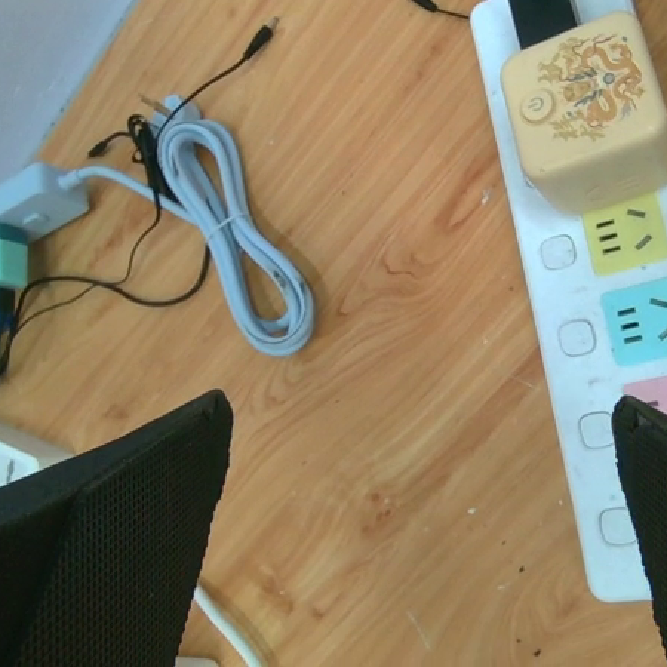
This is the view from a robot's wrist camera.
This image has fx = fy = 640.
Input: If objects in the photo were listed from top to bottom, which of the strip or the tan plug would come earlier?
Output: The tan plug.
Input: Panning which way, right or left, would be a mistake if you want the tan plug centred in the shot?
Output: Left.
Input: If you covered the left half of this photo with your hand, would most of the tan plug still be visible?
Output: Yes.
Input: Of the two upright gridlines in a rule-of-thirds overlay, which one, left or right, is closer to the strip?
Output: Right.
Input: For a narrow frame that holds only half the photo, right or left, which half should go in so the strip is excluded?
Output: Left.
